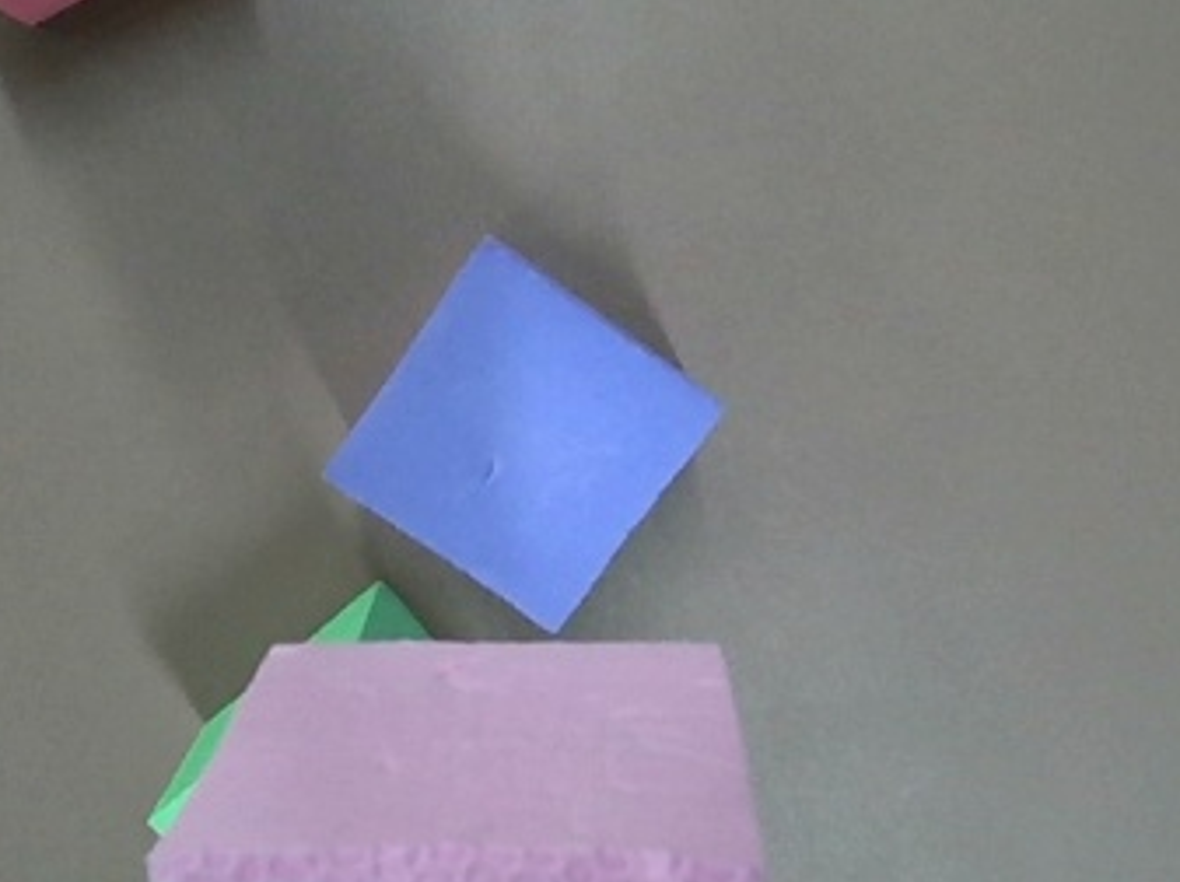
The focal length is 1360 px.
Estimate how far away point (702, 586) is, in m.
0.347
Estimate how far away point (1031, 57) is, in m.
0.330
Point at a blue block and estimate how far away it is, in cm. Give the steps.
Pixel: (523, 439)
Edge pixels: (440, 555), (606, 322)
Apparent size = √((606 - 440)² + (555 - 322)²) = 286 px
Real size ≈ 5.9 cm
Depth = focal length · real size / apparent size = 1360 · 5.9 / 286 = 28.1 cm
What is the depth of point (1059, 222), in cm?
33.7
